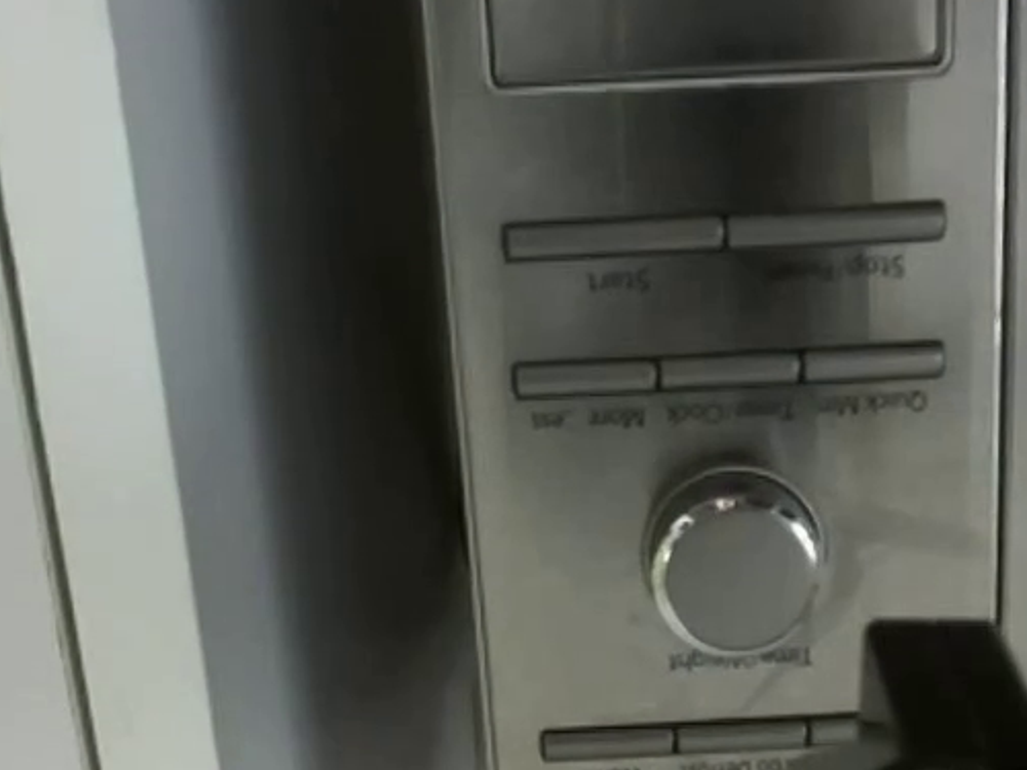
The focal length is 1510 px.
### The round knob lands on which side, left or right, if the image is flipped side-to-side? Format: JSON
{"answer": "left"}

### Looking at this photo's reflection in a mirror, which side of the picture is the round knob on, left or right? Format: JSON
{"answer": "left"}

